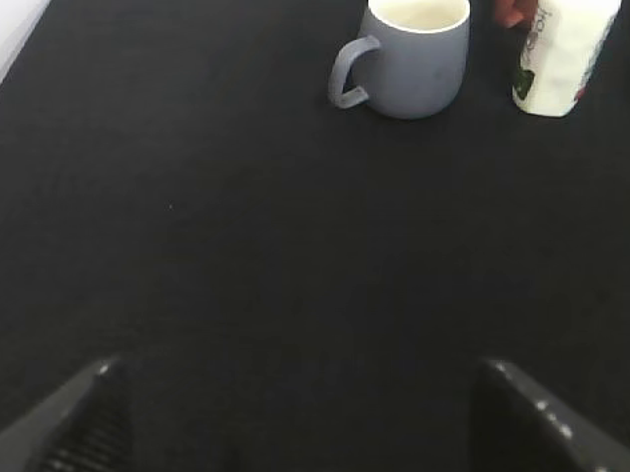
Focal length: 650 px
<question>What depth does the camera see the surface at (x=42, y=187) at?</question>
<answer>46.6 cm</answer>
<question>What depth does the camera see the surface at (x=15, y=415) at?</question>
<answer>35.1 cm</answer>
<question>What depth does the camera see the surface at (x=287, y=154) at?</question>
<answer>50.0 cm</answer>
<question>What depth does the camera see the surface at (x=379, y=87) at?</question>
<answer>52.1 cm</answer>
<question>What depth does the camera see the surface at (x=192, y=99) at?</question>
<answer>54.2 cm</answer>
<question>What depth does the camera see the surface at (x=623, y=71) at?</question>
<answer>59.2 cm</answer>
